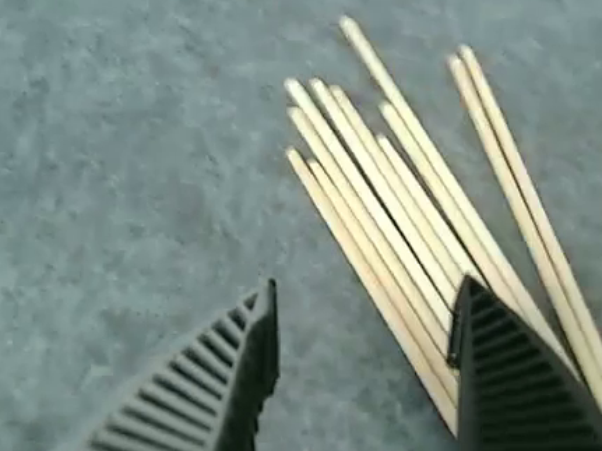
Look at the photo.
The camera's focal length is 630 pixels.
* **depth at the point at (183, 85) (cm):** 25.9
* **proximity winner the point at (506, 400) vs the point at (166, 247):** point at (506, 400)
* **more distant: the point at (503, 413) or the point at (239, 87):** point at (239, 87)
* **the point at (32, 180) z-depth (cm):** 23.7
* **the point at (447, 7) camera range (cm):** 28.8
